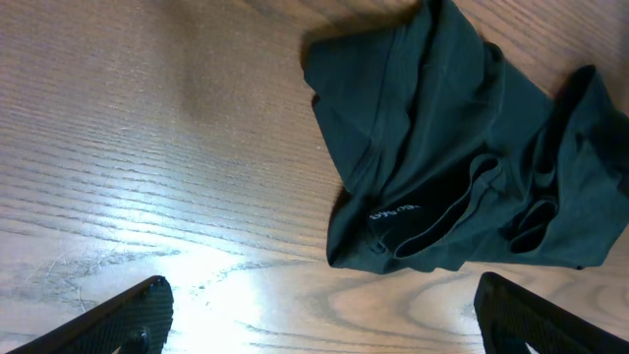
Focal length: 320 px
If you counted objects on each side of the photo's vertical midline, which side's count, right or left, would leave out the garment located at (484, 167)?
left

From the camera's view, which way should the gripper move to get away from the white logo located at (383, 214): right or left?
left

